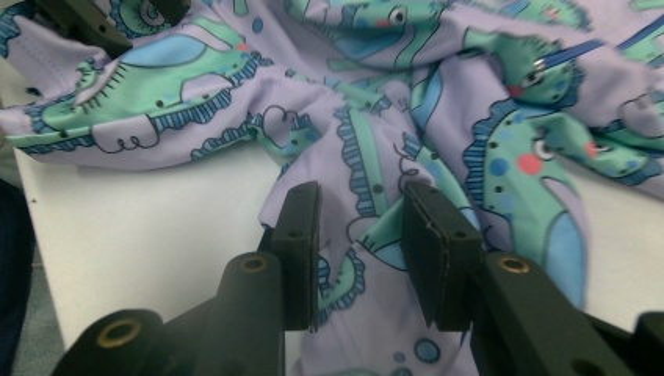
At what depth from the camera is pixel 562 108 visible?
0.477 feet

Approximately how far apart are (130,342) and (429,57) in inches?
5.71

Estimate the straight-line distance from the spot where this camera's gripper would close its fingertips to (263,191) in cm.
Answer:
4.9

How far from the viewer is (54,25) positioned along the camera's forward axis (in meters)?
0.144

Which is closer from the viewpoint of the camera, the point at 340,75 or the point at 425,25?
the point at 425,25

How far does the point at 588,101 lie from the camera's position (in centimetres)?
14.4

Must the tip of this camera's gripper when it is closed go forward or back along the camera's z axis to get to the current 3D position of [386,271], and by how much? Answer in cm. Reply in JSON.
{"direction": "back", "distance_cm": 2.1}

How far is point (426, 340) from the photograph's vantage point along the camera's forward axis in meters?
0.084

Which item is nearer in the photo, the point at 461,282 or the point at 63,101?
the point at 461,282

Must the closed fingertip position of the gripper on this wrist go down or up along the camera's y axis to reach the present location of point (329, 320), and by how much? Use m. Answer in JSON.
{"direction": "down", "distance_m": 0.028}

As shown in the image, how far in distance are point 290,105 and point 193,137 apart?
4.4 centimetres

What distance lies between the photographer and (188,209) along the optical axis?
5.54 inches

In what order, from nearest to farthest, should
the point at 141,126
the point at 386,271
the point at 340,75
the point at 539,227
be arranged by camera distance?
the point at 386,271 < the point at 539,227 < the point at 141,126 < the point at 340,75

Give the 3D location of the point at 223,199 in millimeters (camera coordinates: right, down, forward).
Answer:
(-45, 5, 143)

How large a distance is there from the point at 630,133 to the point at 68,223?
0.792 feet

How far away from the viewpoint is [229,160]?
0.495ft

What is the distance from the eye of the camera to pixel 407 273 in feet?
0.298

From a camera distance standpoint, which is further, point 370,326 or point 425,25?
point 425,25

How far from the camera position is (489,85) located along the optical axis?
0.133 m

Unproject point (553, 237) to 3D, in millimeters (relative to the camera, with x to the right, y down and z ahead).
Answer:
(72, 16, 110)

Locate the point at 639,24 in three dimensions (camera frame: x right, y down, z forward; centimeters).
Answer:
(18.2, -9.6, 20.0)

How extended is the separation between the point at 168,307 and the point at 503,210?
12.6 centimetres

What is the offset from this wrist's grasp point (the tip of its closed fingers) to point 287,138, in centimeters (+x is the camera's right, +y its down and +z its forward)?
(-2.7, -2.7, 2.8)

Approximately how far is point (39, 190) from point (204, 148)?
72 millimetres

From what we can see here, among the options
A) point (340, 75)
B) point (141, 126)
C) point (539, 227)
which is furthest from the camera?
point (340, 75)

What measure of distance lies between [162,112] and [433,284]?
0.121 m

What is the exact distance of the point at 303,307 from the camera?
7.3 cm
